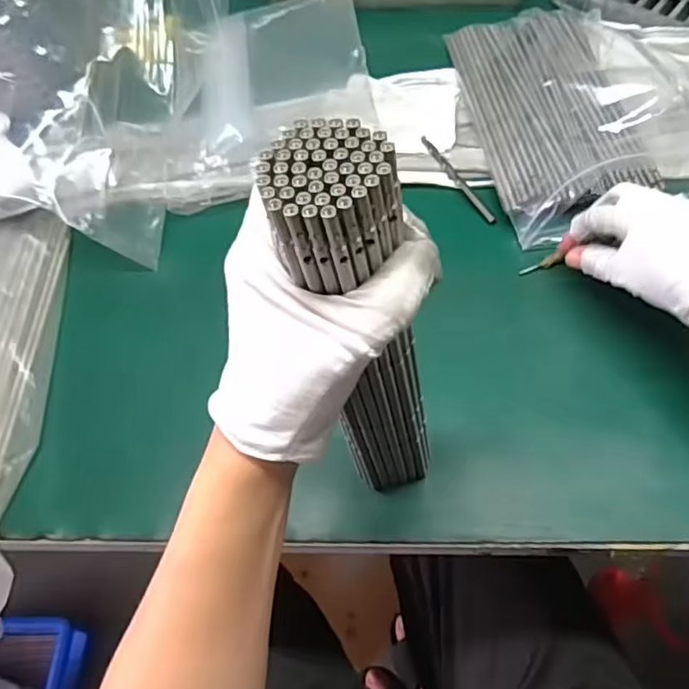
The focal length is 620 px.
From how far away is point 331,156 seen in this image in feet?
0.69

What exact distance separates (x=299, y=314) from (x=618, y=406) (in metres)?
0.30

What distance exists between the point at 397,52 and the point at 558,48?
0.702ft

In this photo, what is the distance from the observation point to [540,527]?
38.3 cm

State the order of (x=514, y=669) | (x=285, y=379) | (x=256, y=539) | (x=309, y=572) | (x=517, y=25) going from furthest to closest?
(x=309, y=572) → (x=517, y=25) → (x=514, y=669) → (x=256, y=539) → (x=285, y=379)

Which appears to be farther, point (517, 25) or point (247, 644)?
point (517, 25)

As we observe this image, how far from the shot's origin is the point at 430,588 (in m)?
0.55

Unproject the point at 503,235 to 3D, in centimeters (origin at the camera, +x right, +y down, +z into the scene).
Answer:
(13.3, -9.0, 50.6)

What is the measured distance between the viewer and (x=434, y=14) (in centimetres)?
69.1

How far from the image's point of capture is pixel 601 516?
381mm

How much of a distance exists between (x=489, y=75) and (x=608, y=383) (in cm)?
31.8

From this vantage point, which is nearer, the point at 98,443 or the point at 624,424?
the point at 624,424

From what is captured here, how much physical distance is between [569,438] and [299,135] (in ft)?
0.99

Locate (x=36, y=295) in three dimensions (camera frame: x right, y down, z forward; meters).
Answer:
(-0.247, -0.039, 0.527)

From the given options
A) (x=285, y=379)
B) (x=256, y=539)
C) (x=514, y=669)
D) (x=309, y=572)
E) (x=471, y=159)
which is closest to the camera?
(x=285, y=379)

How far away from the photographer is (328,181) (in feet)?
0.67

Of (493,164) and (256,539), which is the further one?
(493,164)

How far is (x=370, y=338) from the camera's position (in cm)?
22.3

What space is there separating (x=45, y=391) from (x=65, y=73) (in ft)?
0.88

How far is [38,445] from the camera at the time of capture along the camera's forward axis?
462mm

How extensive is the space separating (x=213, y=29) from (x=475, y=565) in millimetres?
575

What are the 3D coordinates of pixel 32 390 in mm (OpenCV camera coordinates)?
(-229, 35, 480)

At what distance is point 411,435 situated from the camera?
0.35 metres
